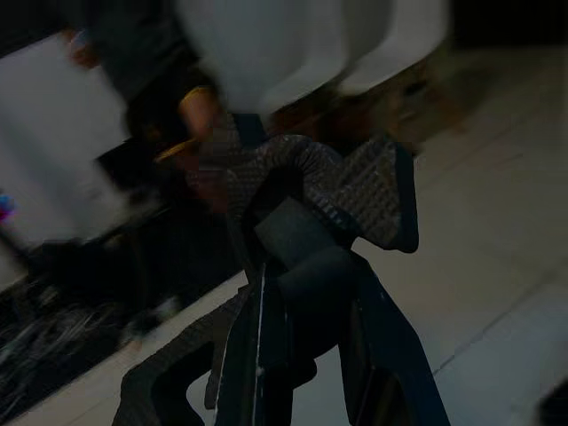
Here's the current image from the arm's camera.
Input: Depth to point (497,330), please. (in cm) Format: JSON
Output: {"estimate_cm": 82.9}
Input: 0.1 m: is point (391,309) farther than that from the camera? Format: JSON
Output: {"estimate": false}
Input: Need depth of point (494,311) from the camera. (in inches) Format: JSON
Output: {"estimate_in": 34.1}
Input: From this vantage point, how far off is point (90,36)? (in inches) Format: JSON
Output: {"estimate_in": 42.8}
